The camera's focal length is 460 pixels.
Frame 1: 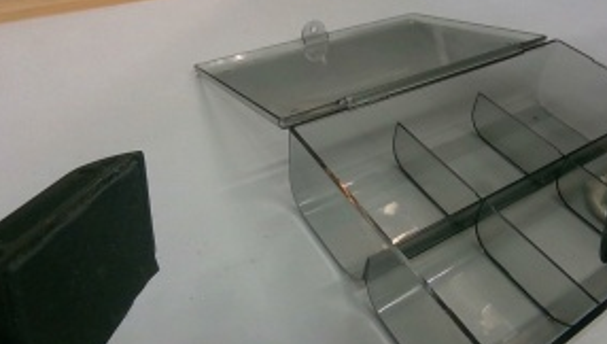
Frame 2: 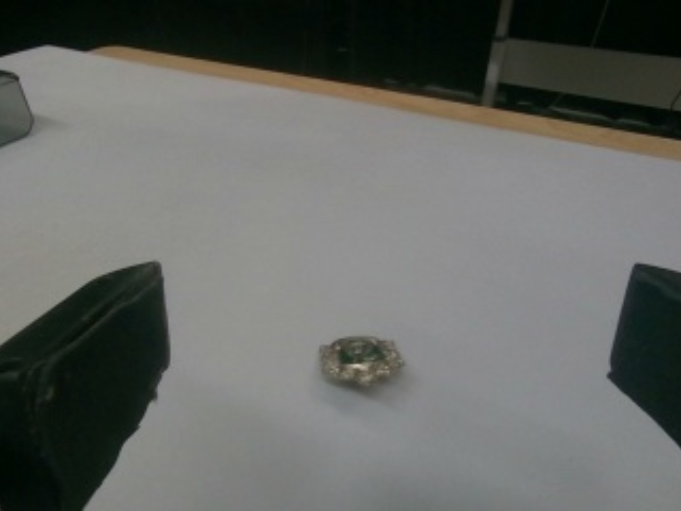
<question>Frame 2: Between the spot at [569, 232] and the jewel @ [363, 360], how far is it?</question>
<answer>7 inches.</answer>
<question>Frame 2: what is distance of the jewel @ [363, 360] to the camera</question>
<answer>7 inches.</answer>
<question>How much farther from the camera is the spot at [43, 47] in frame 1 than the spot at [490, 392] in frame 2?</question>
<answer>5 inches.</answer>
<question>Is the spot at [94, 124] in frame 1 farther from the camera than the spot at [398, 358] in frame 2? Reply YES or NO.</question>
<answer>YES.</answer>
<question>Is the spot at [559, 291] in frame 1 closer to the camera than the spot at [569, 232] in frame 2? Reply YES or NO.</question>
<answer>YES.</answer>
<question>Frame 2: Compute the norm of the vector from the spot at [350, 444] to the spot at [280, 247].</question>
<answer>5 inches.</answer>
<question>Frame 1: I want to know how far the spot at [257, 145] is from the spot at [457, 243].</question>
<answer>4 inches.</answer>
